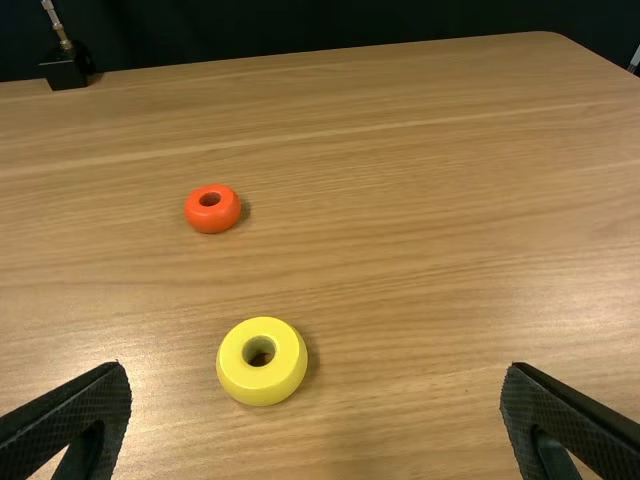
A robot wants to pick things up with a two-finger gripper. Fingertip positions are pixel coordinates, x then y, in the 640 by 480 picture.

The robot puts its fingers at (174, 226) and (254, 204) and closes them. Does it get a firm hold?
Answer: Yes

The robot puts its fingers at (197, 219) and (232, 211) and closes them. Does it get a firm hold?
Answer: No

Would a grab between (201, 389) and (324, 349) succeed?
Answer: Yes

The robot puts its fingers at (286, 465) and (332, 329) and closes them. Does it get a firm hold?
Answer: No

